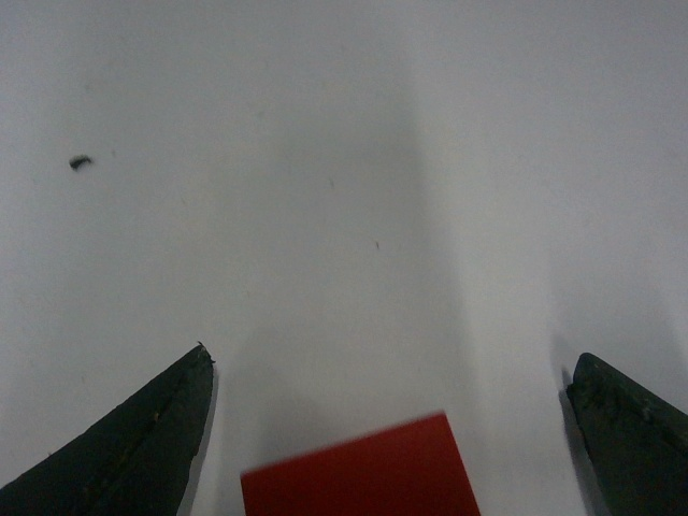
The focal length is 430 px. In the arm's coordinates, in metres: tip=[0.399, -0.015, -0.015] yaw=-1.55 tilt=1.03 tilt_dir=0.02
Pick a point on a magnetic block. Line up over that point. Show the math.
Magnetic block: at (360, 474)
Going straight down, the gripper lands at: (389, 372)
Gap right in the image ~ -0.007 m
Gap up in the image ~ -0.024 m
Image right, in the arm's axes = (cos(yaw), sin(yaw)) = (cos(-1.55), sin(-1.55)) = (0.021, -1.000)
Image up, in the arm's axes = (-sin(yaw), cos(yaw)) = (1.000, 0.021)
Move = gap right * image right + gap up * image up = -0.007 * (0.021, -1.000) + (-0.024) * (1.000, 0.021) = (-0.024, 0.006) m
New position = tip + move = (0.399, -0.015) + (-0.024, 0.006) = (0.375, -0.009) m
Length of the move = sqrt((-0.024)**2 + 0.006**2) = 0.025 m
Lined up before the move (within 0.02 m)? 0.025 >= 0.02, so no
